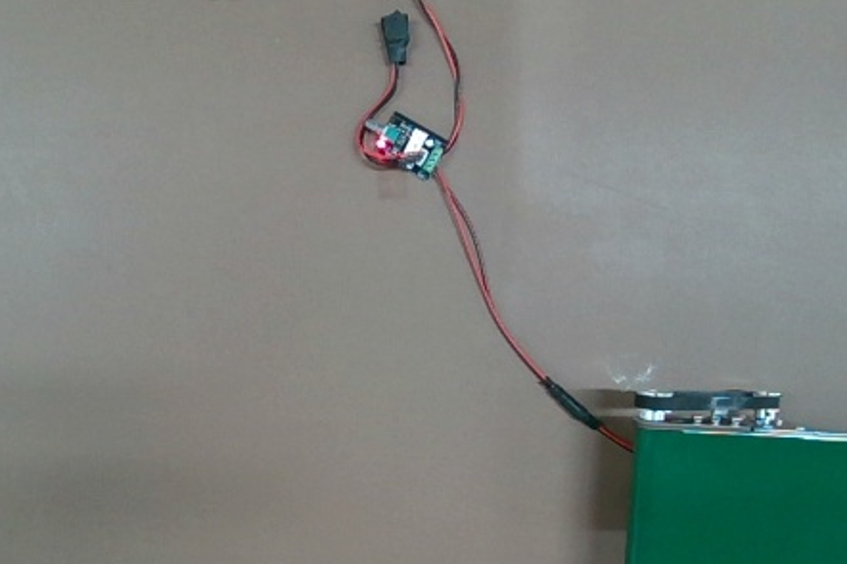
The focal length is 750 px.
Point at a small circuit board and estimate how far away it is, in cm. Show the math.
Location: (407, 142)
Edge pixels: (378, 126), (438, 162)
Span in pixels = √((438 - 378)² + (162 - 126)²) = 70 px
Real span ≈ 5.4 cm
Depth = focal length × real span / span in pixels = 750 × 5.4 / 70 = 57.9 cm
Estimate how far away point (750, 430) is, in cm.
54.7
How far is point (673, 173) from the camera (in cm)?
59.3
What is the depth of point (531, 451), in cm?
60.9
